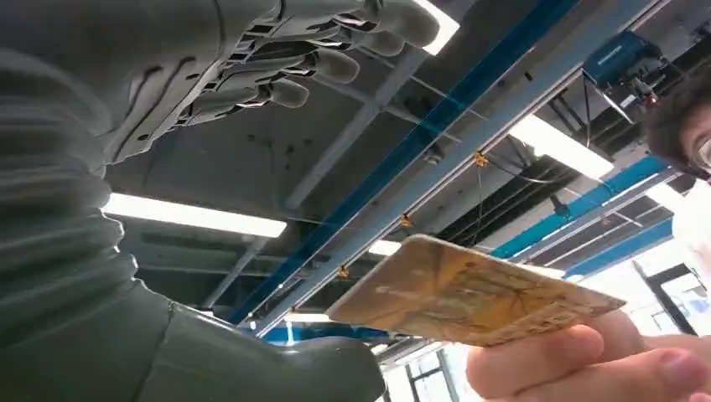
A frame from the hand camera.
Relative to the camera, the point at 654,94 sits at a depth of 146.2cm.
